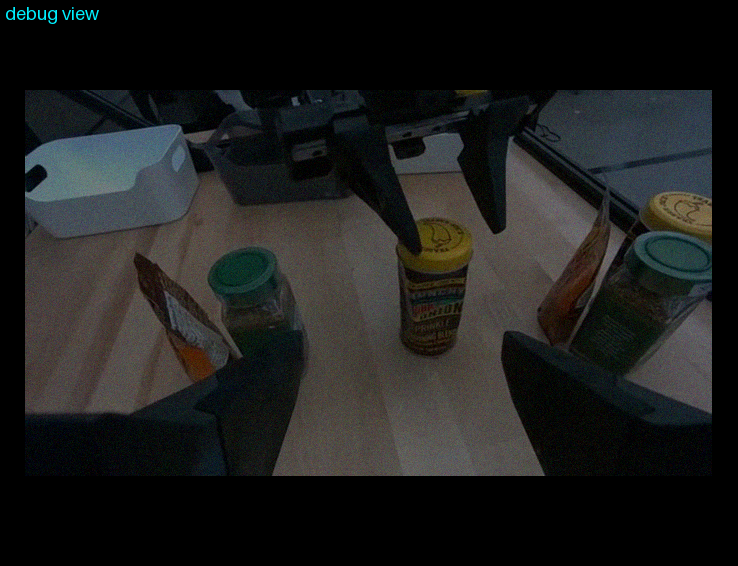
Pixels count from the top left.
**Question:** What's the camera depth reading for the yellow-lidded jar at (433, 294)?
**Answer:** 23.5 centimeters.

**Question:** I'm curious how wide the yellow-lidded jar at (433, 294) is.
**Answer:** 4.4 centimeters.

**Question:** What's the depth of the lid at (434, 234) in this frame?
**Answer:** 23.1 centimeters.

